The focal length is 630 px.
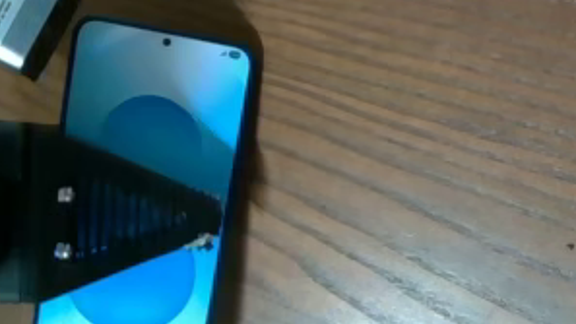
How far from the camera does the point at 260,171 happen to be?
0.274 metres

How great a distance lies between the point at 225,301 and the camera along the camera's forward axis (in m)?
0.288

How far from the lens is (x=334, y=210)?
0.847 feet

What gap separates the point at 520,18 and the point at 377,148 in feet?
0.220

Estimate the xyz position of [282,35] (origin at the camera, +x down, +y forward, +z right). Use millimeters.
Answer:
(-52, 266, -3)

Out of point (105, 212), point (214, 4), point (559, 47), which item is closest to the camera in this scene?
point (559, 47)

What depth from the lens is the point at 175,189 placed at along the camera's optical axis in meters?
0.247

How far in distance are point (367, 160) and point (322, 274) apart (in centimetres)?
5.2

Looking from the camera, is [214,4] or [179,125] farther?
[214,4]

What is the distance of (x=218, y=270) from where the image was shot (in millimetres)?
270

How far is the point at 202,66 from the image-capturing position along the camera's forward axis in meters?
0.262

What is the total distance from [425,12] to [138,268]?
15.1 cm

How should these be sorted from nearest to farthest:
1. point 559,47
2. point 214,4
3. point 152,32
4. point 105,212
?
point 559,47 → point 105,212 → point 152,32 → point 214,4

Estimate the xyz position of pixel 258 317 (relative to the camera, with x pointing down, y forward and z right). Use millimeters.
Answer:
(70, 279, -13)

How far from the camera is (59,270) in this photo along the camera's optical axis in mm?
227

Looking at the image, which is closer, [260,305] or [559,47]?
[559,47]

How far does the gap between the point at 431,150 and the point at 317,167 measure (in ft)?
0.157

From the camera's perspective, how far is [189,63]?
0.261 metres

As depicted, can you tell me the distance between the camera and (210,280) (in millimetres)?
264

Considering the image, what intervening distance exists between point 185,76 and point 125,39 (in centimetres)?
2.8

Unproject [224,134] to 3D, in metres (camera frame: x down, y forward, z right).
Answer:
(-0.011, 0.265, -0.027)

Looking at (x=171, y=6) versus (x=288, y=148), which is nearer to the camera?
(x=288, y=148)

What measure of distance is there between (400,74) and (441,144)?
0.030 metres
